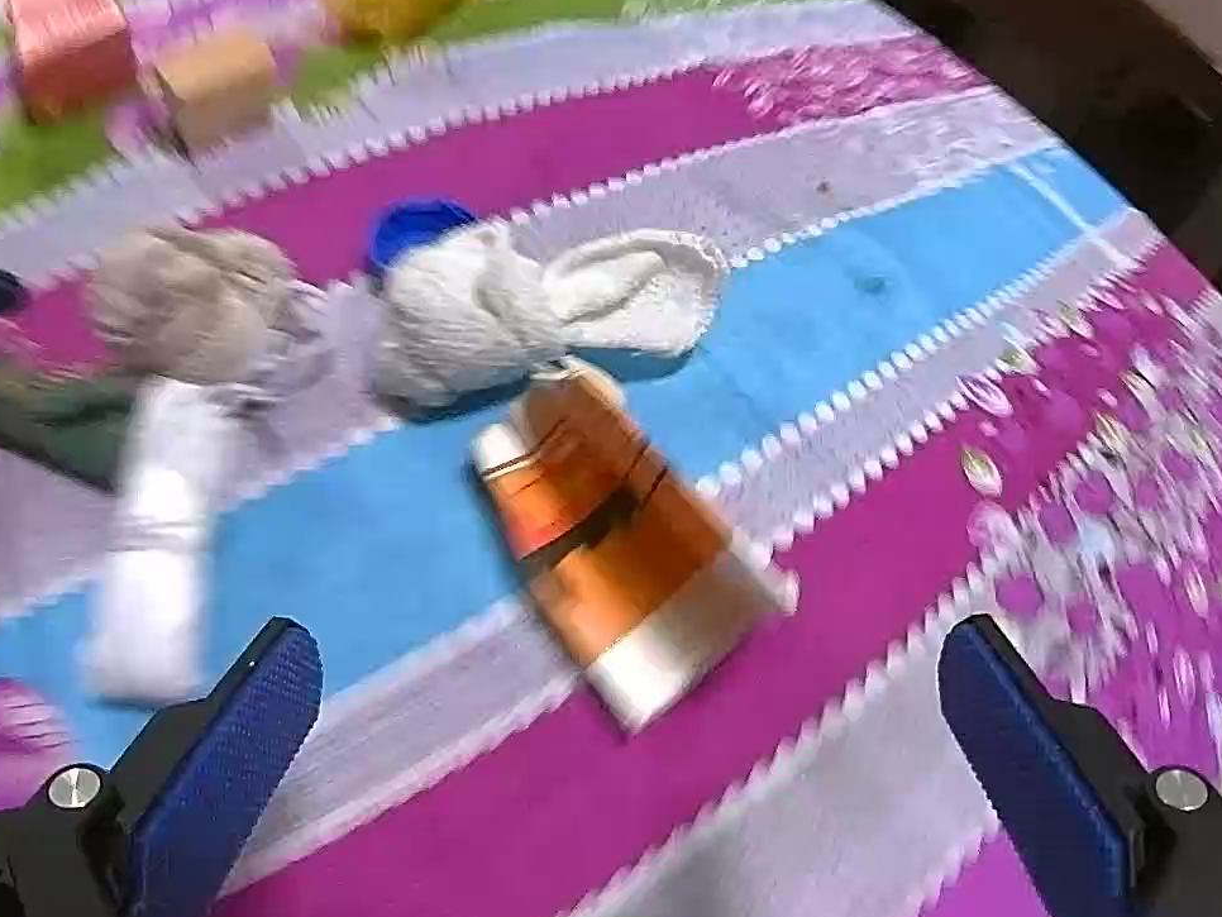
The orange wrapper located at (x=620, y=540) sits 20.7 cm from the camera.
